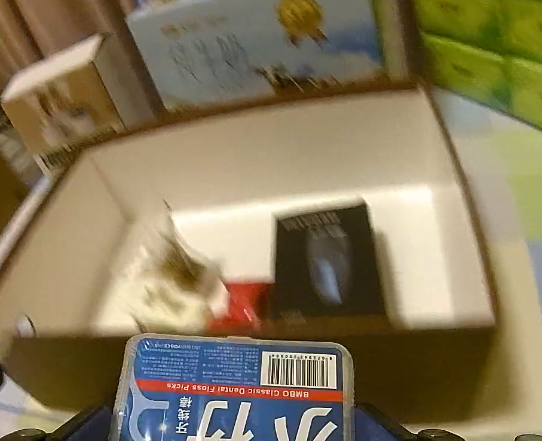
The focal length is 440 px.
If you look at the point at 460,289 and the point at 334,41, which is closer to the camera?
the point at 460,289

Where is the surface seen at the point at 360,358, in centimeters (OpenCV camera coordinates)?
(4.3, 6.4, 20.1)

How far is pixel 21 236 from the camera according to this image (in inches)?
13.21

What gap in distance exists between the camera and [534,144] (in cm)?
43.7

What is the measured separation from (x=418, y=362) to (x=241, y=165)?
0.281 metres

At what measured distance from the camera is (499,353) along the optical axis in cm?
27.7

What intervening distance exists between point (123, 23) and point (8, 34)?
418 mm

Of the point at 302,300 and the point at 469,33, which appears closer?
the point at 302,300

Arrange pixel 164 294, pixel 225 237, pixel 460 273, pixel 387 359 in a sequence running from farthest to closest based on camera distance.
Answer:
pixel 225 237 → pixel 164 294 → pixel 460 273 → pixel 387 359

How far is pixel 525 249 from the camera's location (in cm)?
33.7

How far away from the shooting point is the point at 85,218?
1.393ft

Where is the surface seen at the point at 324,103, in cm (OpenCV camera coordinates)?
(4.7, -10.3, 37.9)

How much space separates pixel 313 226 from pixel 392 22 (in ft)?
0.843

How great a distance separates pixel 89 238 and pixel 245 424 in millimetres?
357

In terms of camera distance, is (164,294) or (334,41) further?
(334,41)

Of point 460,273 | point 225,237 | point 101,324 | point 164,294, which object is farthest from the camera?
point 225,237

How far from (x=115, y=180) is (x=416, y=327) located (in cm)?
37.5

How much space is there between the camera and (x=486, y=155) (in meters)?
0.440

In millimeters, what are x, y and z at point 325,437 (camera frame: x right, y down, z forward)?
(17, 62, 118)

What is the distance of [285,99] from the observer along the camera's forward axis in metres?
0.383

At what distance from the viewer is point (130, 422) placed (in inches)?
4.64

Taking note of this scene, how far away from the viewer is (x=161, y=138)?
16.60 inches

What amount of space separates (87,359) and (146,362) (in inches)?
5.33
